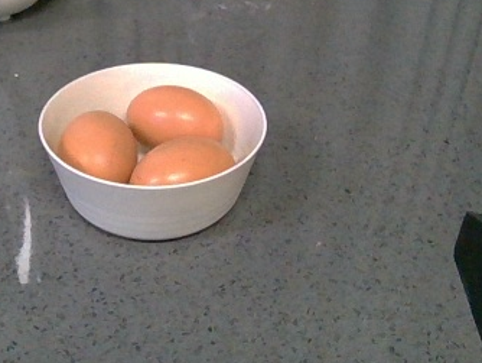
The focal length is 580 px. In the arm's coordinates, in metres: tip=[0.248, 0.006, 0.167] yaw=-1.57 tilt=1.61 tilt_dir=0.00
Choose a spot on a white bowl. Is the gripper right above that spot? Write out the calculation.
White bowl: at (150, 213)
Where the gripper would land: below the picture
Offset right in the picture ≈ -0.017 m
Offset up in the picture ≈ 0.135 m
Picture right, in the arm's axes = (cos(yaw), sin(yaw)) = (cos(-1.57), sin(-1.57)) = (0.001, -1.000)
Picture up, in the arm's axes = (-sin(yaw), cos(yaw)) = (1.000, 0.001)
Move = offset right × picture right + offset up × picture up = -0.017 × (0.001, -1.000) + 0.135 × (1.000, 0.001) = (0.135, 0.017) m
Goal = tip + move = (0.248, 0.006) + (0.135, 0.017) = (0.383, 0.023) m
Distance to move = √(0.135² + 0.017²) = 0.136 m
Lined up (within 0.02 m)? 0.136 ≥ 0.02, so no
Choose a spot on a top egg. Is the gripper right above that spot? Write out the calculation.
Top egg: at (169, 112)
Where the gripper would land: below the picture
Offset right in the picture ≈ -0.008 m
Offset up in the picture ≈ 0.206 m
Picture right, in the arm's axes = (cos(yaw), sin(yaw)) = (cos(-1.57), sin(-1.57)) = (0.001, -1.000)
Picture up, in the arm's axes = (-sin(yaw), cos(yaw)) = (1.000, 0.001)
Move = offset right × picture right + offset up × picture up = -0.008 × (0.001, -1.000) + 0.206 × (1.000, 0.001) = (0.206, 0.008) m
Goal = tip + move = (0.248, 0.006) + (0.206, 0.008) = (0.454, 0.014) m
Distance to move = √(0.206² + 0.008²) = 0.206 m
Lined up (within 0.02 m)? 0.206 ≥ 0.02, so no
